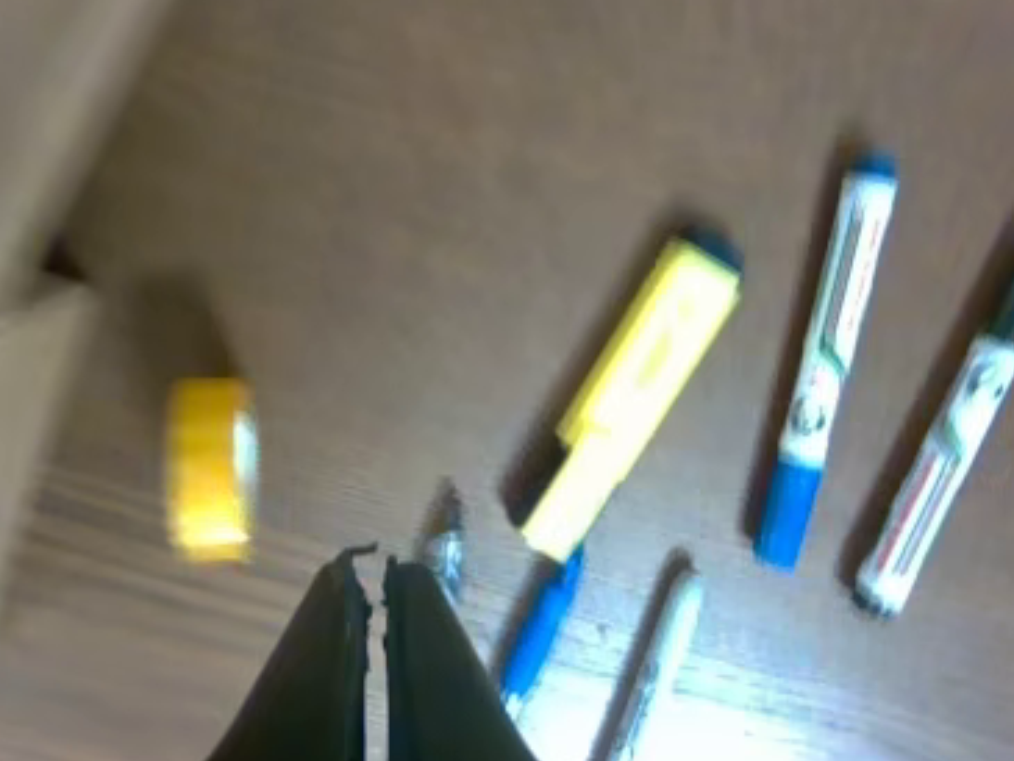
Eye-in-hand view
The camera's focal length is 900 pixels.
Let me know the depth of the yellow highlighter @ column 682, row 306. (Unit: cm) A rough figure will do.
About 29 cm
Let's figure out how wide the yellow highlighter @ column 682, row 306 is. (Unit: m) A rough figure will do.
About 0.03 m
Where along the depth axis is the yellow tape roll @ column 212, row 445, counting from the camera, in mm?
About 283 mm
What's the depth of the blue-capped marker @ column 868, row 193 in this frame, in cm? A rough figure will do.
About 29 cm
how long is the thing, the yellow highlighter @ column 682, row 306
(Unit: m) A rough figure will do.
About 0.12 m
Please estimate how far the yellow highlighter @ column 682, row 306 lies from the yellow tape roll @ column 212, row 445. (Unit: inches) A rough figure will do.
About 6 in
